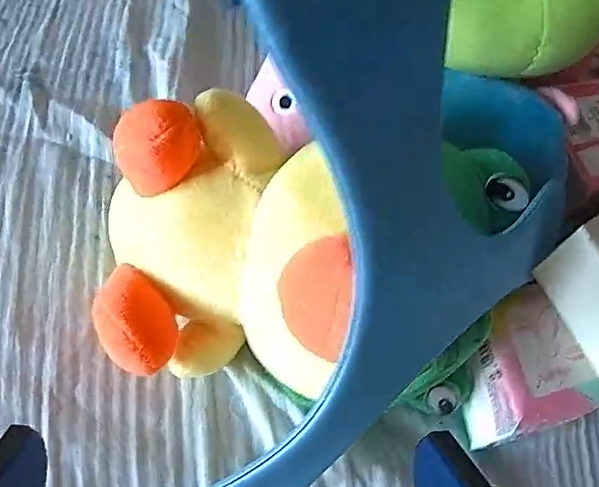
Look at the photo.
Determine the distance from the surface at <52, 26> to the surface at <484, 84>.
A: 318 mm B: 154 mm C: 659 mm D: 1366 mm
Answer: A
Determine the distance from the surface at <490, 189> to the surface at <281, 402>.
A: 286 mm B: 133 mm
Answer: B
Determine the distance from the surface at <158, 382> to the surface at <7, 10>.
A: 345 mm B: 554 mm
Answer: A
